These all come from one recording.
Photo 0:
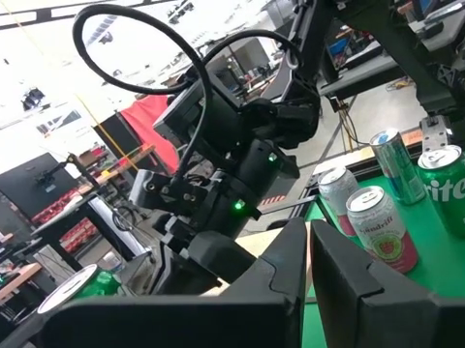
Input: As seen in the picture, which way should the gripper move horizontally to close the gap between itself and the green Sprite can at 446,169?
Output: right
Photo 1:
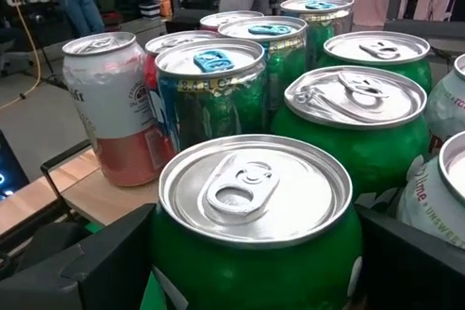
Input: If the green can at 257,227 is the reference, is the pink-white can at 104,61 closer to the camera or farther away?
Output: farther
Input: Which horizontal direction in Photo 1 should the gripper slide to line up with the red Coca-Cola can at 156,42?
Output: left
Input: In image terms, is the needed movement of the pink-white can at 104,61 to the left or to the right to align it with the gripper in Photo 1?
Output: right
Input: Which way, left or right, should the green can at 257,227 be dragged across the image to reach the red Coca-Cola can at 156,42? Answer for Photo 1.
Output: left
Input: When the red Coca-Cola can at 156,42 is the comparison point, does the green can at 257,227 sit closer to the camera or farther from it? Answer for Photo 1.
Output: closer
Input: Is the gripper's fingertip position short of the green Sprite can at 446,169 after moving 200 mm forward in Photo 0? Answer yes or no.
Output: yes
